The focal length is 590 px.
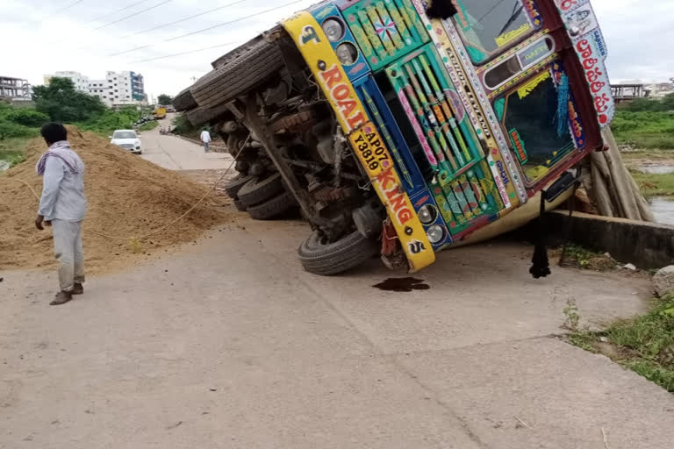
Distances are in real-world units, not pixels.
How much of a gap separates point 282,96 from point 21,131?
4086 cm

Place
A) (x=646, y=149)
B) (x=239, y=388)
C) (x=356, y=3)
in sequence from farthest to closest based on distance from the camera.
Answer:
(x=646, y=149) → (x=356, y=3) → (x=239, y=388)

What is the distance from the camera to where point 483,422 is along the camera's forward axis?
292 centimetres

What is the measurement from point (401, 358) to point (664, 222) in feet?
20.5

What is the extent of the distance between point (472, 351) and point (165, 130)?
51.8 meters

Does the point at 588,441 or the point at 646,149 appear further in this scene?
the point at 646,149

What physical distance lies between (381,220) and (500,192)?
41.7 inches

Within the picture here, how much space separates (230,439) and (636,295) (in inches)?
152

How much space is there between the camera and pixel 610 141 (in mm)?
7133

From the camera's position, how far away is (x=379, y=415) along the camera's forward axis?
299 cm

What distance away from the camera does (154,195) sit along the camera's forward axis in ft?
27.1

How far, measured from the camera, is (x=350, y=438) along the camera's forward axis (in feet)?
9.11

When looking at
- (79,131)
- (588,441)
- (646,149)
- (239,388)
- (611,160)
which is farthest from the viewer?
(646,149)

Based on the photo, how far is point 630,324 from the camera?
13.7 feet

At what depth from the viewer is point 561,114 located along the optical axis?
520cm

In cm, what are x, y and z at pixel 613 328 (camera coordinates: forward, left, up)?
(409, -192, -72)

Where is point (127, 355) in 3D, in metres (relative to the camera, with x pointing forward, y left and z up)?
(3.80, 1.35, -0.85)

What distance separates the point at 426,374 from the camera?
3.48m

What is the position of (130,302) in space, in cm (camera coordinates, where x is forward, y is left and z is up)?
(493, 173, -66)

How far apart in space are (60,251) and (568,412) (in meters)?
4.09

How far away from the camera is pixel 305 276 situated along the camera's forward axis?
5801 millimetres

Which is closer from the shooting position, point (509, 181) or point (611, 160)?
point (509, 181)

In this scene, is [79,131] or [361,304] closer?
[361,304]
